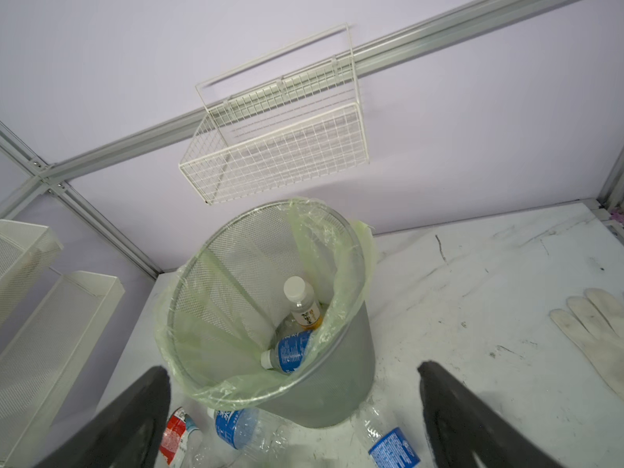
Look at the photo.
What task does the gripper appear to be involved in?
It seems to be picking up empty bottles and putting them in the bin.

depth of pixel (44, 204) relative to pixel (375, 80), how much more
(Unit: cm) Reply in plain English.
Approximately 14 cm.

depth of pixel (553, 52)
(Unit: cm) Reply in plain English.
Approximately 41 cm.

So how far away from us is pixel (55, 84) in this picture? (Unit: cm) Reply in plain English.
Its depth is about 44 cm.

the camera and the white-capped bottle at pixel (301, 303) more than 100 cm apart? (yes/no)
no

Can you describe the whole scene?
A round mesh bin with a pale green liner stands on a white marble-patterned surface, with some bottles inside it and others lying in front. A white wire basket hangs on the pale wall behind, white trays are at the left, and a pale glove lies at the right. Two dark gripper fingers reach in from the bottom of the view.

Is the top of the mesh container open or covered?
The top of the mesh container is open.

